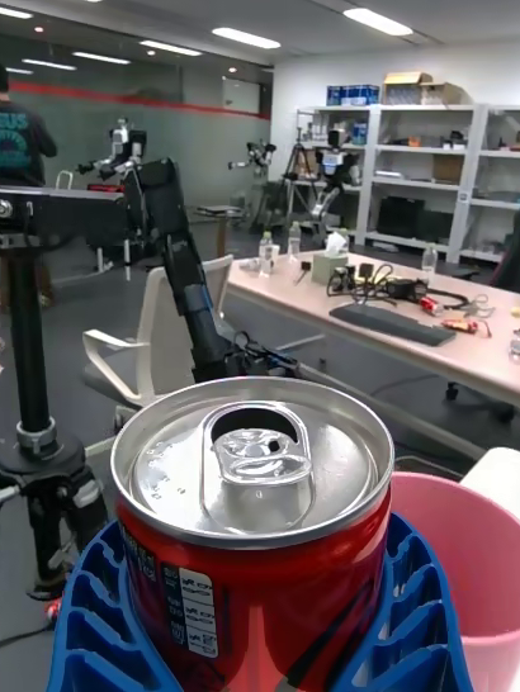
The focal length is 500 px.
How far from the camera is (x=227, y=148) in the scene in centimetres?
755.0

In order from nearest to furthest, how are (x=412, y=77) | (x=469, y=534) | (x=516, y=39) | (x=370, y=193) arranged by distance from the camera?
(x=469, y=534) → (x=516, y=39) → (x=412, y=77) → (x=370, y=193)

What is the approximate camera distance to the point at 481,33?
19.529 feet

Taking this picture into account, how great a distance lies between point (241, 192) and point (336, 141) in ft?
7.860

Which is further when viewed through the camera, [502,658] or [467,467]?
[467,467]

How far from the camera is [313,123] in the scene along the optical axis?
7479 mm

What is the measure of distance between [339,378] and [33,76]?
18.732 ft

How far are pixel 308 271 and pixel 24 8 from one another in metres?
5.902

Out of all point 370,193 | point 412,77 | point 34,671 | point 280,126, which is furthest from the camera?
point 280,126

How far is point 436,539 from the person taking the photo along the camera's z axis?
435 millimetres

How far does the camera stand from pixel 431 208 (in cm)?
688.2

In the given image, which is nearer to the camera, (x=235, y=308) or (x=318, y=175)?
(x=235, y=308)

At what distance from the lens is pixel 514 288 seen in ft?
9.537

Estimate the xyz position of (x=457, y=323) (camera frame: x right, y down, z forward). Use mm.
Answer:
(724, -82, 1818)

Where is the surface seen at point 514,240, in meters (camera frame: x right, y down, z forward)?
(1.496, -0.624, 2.907)

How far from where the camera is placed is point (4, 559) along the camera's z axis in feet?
5.390

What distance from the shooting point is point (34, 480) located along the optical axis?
562mm

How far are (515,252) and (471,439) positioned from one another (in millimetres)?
1171

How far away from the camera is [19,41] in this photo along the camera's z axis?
6009mm

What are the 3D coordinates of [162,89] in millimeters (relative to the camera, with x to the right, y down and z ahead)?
(-1346, -3572, 6909)

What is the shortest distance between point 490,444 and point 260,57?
6947 mm

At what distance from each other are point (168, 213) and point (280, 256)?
7.418ft

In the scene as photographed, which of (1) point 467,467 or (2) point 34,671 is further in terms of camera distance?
(1) point 467,467
